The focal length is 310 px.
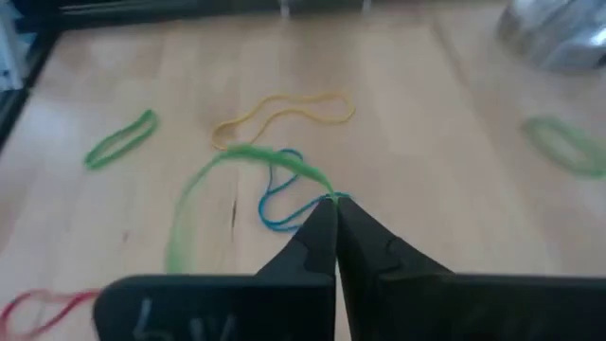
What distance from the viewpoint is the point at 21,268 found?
23.9 cm

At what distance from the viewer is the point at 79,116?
0.325 m

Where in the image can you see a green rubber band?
(248,152)

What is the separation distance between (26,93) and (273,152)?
30.1 centimetres

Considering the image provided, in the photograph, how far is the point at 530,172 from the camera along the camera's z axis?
0.271 meters

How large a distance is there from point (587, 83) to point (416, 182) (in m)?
0.236

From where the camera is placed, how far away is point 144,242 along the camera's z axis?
24.8cm

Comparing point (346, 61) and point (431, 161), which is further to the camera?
point (346, 61)

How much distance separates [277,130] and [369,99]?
4.03 inches

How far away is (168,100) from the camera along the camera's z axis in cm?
33.4

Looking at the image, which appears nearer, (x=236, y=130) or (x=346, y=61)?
(x=236, y=130)

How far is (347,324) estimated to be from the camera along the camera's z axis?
0.211m

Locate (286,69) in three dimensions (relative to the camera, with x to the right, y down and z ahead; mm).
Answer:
(-19, -114, 354)

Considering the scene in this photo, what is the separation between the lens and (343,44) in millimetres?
376

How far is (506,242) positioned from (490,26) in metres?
0.289

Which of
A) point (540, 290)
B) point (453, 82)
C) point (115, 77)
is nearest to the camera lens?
point (540, 290)

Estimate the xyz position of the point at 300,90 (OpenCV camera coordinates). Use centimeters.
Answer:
(-0.3, -8.5, 33.5)

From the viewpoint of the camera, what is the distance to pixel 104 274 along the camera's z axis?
235 mm
